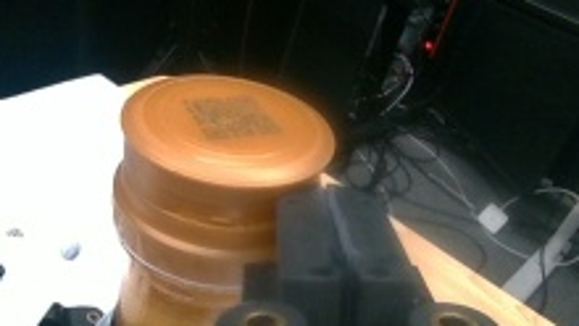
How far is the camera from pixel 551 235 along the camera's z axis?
1684mm

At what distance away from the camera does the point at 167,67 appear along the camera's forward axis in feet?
5.03

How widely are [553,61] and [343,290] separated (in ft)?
5.64

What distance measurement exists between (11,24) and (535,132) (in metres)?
1.39

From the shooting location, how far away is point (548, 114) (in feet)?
5.40

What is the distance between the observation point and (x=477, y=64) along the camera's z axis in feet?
6.12

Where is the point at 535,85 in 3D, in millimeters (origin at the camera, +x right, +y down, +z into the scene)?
(702, -218, 1671)

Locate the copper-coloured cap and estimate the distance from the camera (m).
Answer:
[225, 135], 0.104 m

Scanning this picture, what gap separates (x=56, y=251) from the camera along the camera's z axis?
15.0cm

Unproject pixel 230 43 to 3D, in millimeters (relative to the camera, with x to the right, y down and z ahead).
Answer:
(-153, -305, 1505)

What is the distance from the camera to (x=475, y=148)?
6.262 feet

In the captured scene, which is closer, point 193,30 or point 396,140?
point 193,30

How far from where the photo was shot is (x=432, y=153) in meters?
2.05

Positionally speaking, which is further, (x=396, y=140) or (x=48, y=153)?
(x=396, y=140)

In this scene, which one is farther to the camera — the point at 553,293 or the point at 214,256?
the point at 553,293

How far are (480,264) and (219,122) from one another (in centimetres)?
163.1

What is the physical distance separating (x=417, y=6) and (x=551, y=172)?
65.8 centimetres

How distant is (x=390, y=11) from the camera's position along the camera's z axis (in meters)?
1.81
